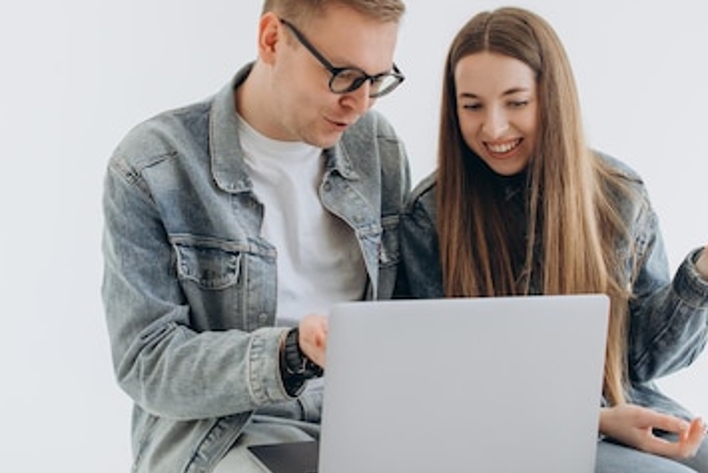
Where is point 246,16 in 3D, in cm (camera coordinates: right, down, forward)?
(-26, -53, 307)

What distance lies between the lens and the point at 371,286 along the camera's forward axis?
6.38 ft

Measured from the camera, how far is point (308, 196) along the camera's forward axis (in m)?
1.93

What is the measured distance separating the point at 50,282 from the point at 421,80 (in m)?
1.02

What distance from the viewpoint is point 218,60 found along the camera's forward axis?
10.1ft

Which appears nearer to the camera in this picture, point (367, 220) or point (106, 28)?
point (367, 220)

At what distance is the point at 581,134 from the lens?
2.03 meters

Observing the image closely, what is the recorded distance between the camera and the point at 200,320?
1.85 meters

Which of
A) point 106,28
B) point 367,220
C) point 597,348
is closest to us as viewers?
point 597,348

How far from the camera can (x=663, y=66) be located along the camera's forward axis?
134 inches

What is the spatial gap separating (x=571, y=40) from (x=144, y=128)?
1.76 metres

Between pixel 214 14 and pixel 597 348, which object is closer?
pixel 597 348

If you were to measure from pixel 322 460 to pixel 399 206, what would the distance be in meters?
0.68

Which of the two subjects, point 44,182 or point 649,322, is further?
point 44,182

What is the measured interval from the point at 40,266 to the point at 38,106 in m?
0.38

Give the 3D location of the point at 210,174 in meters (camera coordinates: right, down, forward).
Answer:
(-0.21, -0.09, 1.84)

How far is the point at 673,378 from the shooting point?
11.5 feet

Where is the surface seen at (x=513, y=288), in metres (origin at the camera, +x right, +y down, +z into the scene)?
(0.25, 0.08, 2.03)

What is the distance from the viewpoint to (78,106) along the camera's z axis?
3037mm

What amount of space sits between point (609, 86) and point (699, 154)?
0.32 metres

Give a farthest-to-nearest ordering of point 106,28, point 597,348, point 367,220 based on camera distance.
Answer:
point 106,28
point 367,220
point 597,348

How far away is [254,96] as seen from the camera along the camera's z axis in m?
1.91

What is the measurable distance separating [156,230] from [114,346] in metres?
0.17
